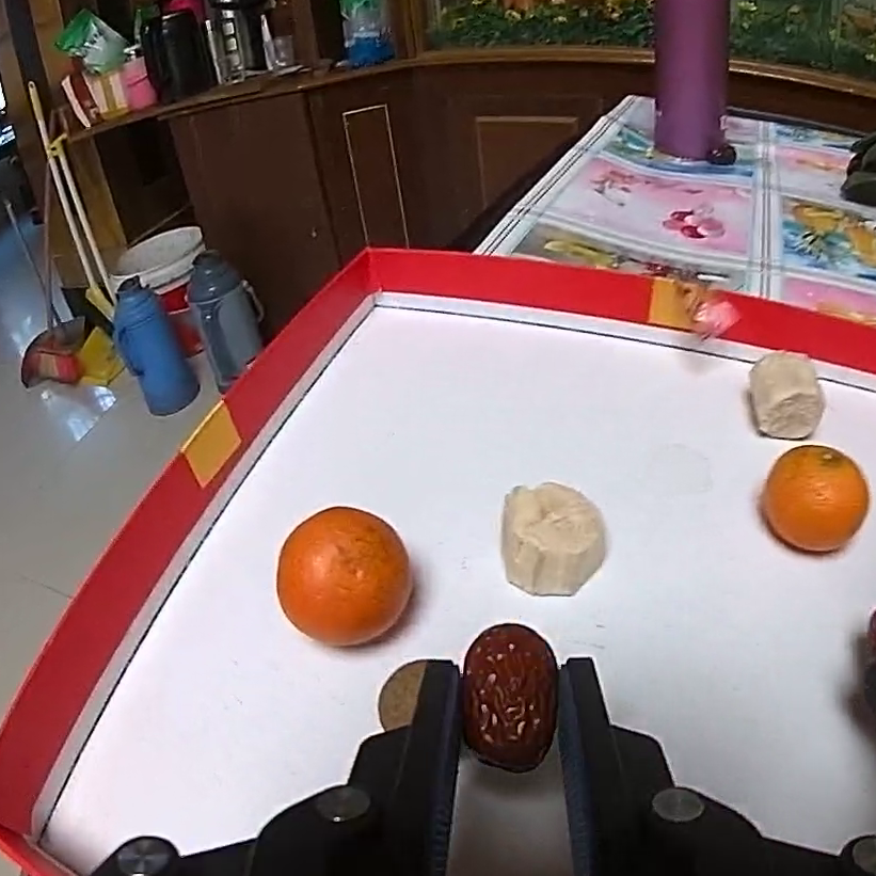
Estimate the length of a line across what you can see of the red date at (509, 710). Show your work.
Actual size ~ 2.8 cm
Edges: (509, 623), (509, 770)
Size in pixels = 770 - 623 = 147 px
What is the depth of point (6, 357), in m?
1.909
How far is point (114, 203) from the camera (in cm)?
151.1
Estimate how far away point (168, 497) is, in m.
0.172
